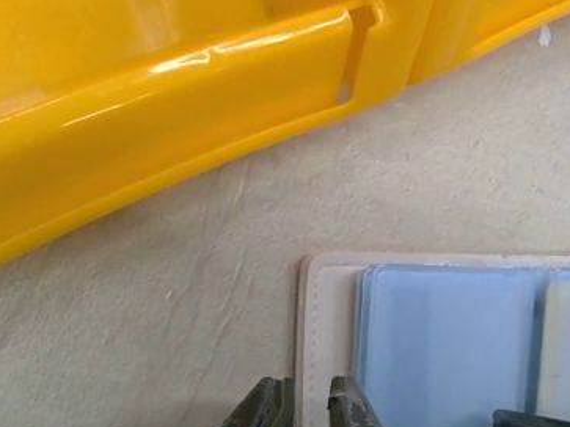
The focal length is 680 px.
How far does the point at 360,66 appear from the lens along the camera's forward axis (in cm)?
13.3

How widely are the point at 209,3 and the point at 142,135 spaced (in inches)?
2.18

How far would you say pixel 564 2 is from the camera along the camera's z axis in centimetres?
16.4

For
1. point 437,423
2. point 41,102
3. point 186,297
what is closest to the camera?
point 41,102

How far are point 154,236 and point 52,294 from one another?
0.083 ft

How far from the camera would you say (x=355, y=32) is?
129 mm

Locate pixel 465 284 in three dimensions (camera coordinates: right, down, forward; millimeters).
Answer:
(52, 20, 189)

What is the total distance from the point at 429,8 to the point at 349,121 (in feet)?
0.171

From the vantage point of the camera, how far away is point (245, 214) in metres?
0.167

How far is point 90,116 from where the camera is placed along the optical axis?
0.110 meters

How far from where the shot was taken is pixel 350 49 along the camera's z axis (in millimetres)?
131

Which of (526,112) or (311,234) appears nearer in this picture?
(311,234)

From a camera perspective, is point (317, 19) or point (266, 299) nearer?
point (317, 19)

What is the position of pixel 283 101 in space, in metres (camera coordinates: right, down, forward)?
(0.000, -0.021, 0.132)

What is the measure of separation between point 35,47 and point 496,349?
0.143 m

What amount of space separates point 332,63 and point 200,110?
1.10 inches

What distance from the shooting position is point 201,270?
0.162m

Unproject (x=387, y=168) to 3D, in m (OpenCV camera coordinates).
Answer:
(0.028, -0.012, 0.183)

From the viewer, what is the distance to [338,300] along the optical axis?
0.177 m

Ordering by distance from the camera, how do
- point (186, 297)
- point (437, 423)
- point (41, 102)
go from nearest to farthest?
point (41, 102) < point (186, 297) < point (437, 423)

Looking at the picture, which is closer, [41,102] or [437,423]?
[41,102]

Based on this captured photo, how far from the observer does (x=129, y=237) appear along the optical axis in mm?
156

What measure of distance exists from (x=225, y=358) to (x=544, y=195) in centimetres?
11.3
